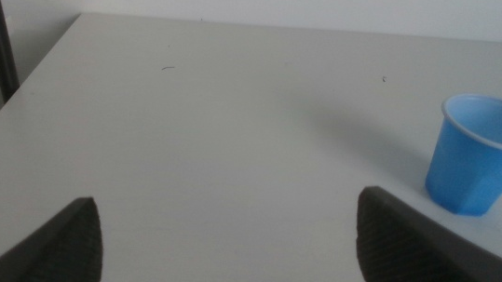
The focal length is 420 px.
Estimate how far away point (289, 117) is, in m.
0.429
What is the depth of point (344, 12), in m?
0.618
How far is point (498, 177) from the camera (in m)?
0.296
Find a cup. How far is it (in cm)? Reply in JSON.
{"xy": [472, 154], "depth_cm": 29.5}
